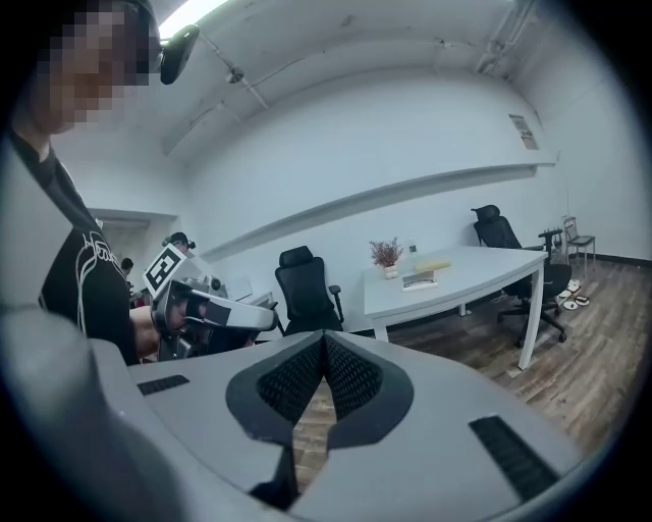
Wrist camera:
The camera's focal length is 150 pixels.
<question>Between the spot at pixel (359, 328) and the spot at pixel (392, 284), which is further from where the shot was taken?</question>
<answer>spot at pixel (359, 328)</answer>
<question>So which is further, the spot at pixel (339, 166) or the spot at pixel (344, 282)?</question>
<answer>spot at pixel (344, 282)</answer>
<question>The spot at pixel (359, 328) to the spot at pixel (418, 149), how far in feet? No need to be exact. Leave out the unit.</question>
<answer>7</answer>
<question>What's the depth of the spot at pixel (284, 188) in this frame in feet? No need to be exact. Leave out the unit.</question>
<answer>5</answer>
